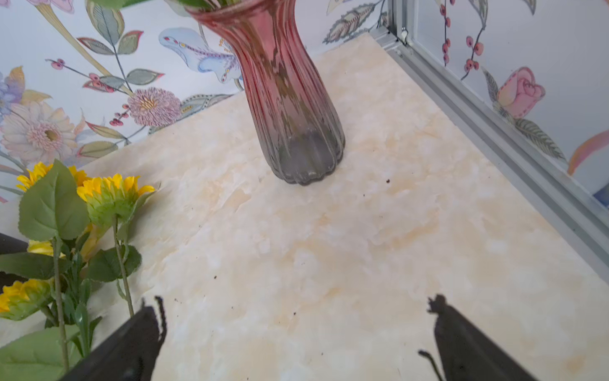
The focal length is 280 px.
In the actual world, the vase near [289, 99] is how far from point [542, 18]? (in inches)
10.4

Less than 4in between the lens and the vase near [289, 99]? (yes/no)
no

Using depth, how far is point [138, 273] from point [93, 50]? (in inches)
12.4

